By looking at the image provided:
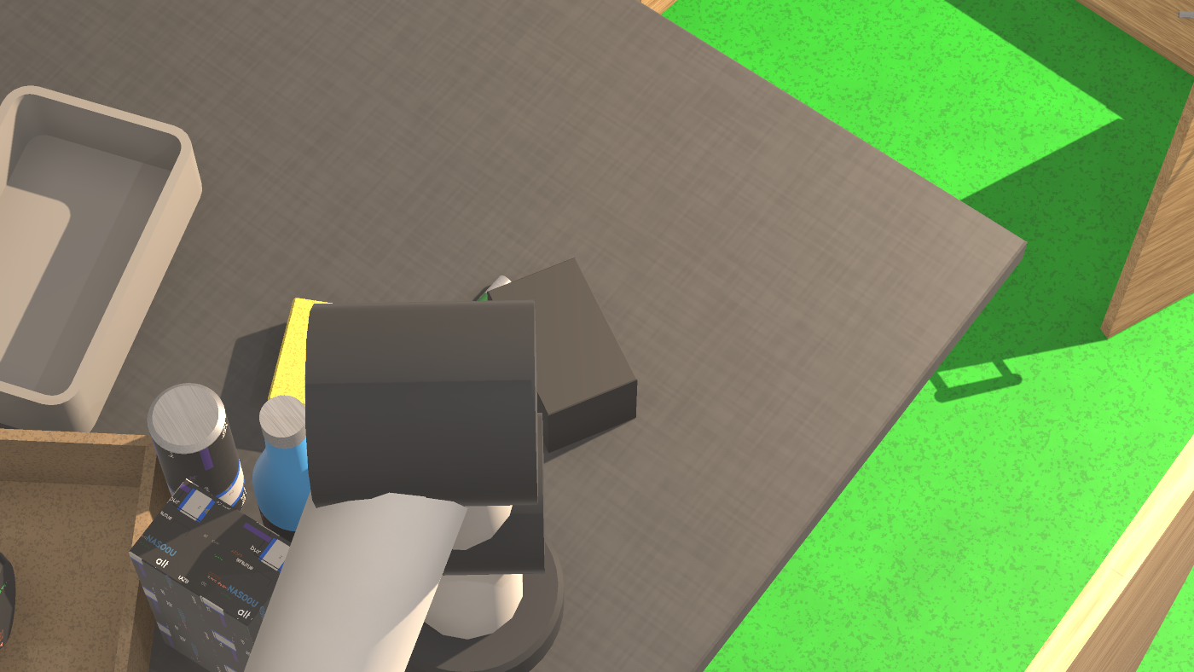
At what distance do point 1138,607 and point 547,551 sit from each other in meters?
0.426

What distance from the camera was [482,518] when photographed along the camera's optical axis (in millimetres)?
1514

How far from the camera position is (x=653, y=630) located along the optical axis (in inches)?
72.16

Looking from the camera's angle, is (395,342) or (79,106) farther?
(79,106)

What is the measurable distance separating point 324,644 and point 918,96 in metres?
1.775

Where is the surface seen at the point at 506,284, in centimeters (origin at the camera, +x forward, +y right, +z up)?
(188.8, -6.6, 3.7)

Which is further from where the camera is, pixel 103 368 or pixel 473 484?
pixel 103 368

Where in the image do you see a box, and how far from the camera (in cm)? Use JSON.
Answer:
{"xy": [208, 576], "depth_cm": 167.1}

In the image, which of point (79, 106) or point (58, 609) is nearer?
point (58, 609)

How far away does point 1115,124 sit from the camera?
9.642ft

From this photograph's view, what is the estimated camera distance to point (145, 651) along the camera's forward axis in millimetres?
1802

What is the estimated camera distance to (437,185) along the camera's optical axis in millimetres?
2000

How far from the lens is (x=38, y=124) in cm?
200.3

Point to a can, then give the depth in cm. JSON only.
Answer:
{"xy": [196, 443], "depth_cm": 175.1}

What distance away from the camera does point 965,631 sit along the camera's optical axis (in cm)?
265.7

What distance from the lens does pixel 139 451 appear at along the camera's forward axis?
1.823m

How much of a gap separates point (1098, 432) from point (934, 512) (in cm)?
20.2

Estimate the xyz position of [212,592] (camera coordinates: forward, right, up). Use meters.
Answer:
(1.666, -0.246, -0.164)

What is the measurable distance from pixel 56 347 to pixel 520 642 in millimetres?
426
